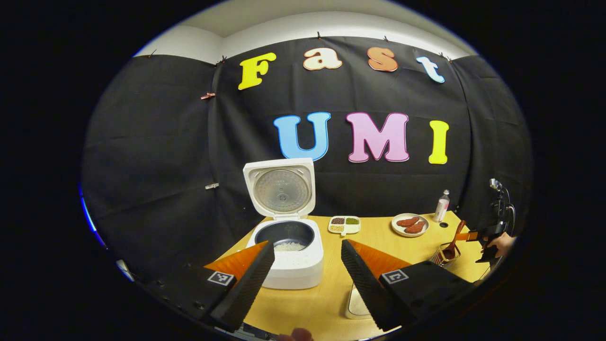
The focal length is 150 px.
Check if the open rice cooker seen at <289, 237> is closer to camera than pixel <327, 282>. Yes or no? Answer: no
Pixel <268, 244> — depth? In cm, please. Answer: about 13.3 cm
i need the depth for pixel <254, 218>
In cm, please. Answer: about 101.5 cm
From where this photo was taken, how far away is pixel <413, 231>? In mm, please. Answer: about 529 mm
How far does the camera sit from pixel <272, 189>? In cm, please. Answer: about 52.2 cm
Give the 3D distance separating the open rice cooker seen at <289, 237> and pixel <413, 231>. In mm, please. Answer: about 574 mm
